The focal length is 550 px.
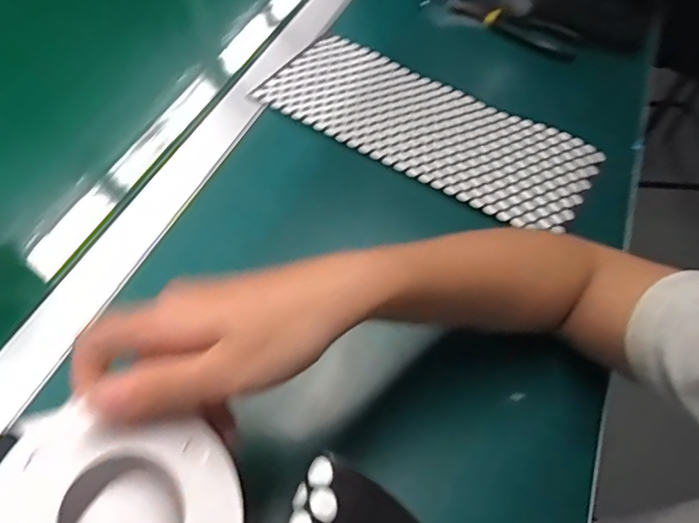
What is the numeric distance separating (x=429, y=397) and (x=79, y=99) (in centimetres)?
134.7

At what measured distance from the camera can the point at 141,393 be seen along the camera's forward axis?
20.6cm

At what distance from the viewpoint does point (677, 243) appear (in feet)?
5.51

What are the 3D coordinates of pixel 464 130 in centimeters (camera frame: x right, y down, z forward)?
(10.9, -12.5, 52.6)

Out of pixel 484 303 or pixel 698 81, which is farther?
pixel 698 81

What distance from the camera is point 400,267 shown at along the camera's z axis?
26.6cm

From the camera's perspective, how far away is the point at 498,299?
0.32m

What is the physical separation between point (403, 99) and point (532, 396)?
314 mm

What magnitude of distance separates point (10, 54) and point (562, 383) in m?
1.41

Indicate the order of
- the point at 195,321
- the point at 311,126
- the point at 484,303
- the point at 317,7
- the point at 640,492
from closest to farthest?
the point at 195,321 → the point at 484,303 → the point at 640,492 → the point at 311,126 → the point at 317,7

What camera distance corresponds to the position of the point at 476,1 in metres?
0.63

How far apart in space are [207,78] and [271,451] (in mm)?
1216

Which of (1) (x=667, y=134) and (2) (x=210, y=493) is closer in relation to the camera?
(2) (x=210, y=493)

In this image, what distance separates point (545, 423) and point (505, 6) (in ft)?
1.56

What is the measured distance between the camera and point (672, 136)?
1.34 meters

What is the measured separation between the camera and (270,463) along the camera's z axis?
37.1cm

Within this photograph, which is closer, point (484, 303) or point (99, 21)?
point (484, 303)

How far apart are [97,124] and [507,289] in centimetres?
141.6

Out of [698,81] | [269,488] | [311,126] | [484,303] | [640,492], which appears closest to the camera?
[484,303]

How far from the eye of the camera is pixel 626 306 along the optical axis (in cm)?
33.3

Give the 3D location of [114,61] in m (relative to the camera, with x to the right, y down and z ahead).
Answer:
(-0.570, -0.485, 1.329)

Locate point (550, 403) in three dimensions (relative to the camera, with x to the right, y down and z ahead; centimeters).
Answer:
(13.5, 9.5, 37.0)

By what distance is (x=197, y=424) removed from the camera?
0.23 metres
